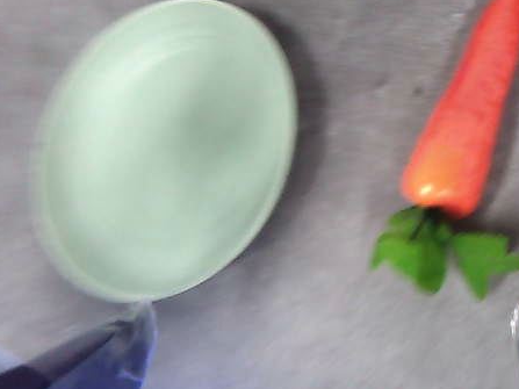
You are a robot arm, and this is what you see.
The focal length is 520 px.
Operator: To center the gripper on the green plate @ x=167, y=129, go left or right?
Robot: left
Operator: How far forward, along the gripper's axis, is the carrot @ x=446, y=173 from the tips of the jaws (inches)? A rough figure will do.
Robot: 5
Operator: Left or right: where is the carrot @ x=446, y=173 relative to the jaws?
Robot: right
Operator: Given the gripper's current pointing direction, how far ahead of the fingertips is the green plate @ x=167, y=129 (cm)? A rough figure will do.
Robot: 26
